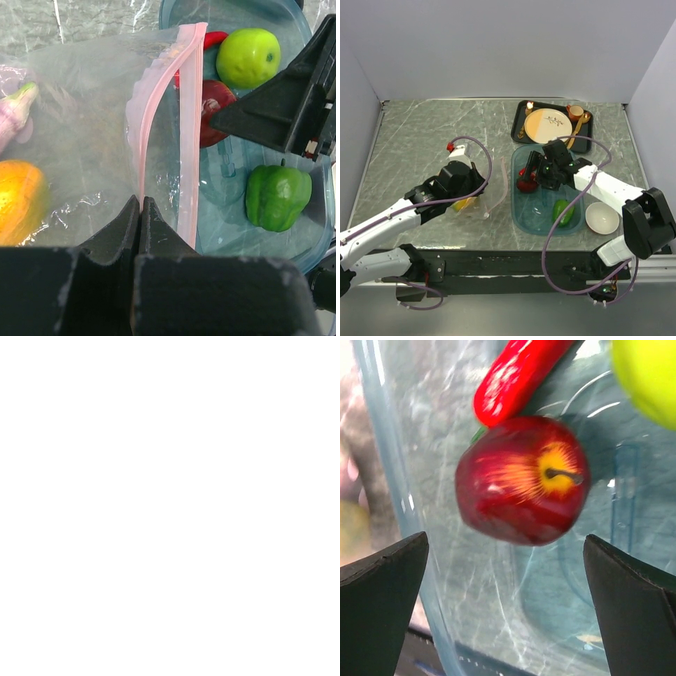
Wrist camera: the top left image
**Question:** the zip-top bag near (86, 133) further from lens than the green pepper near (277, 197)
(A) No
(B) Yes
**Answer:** A

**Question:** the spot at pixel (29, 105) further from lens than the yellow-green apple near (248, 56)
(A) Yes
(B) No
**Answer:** B

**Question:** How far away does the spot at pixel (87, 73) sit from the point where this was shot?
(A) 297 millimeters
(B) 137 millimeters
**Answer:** A

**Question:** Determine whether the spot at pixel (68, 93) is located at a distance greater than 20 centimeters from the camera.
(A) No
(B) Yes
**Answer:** B

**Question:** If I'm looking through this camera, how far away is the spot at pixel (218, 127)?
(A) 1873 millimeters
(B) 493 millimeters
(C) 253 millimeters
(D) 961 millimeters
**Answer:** C

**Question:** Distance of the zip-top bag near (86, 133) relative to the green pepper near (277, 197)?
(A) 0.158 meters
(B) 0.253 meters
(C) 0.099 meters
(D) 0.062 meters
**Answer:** B

